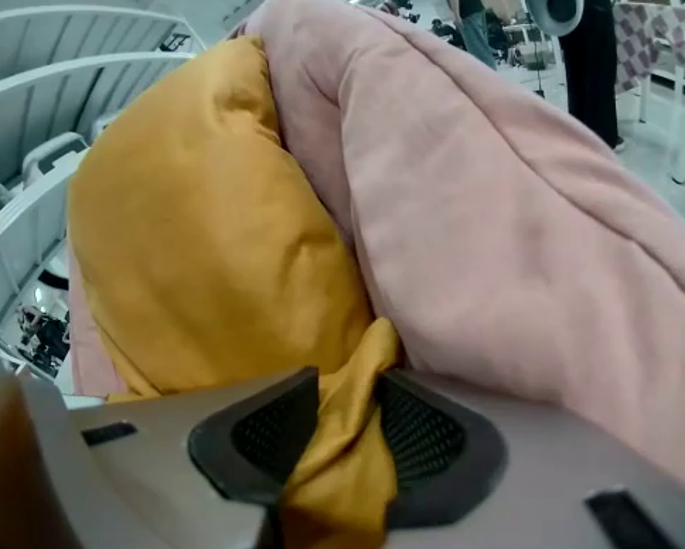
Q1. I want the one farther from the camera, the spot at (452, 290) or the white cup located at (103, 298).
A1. The camera can't see the white cup from here.

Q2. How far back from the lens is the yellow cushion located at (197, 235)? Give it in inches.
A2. ~5.3 inches

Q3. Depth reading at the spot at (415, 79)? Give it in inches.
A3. ~3.9 inches

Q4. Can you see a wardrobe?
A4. No

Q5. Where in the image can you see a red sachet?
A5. I don't see a red sachet.

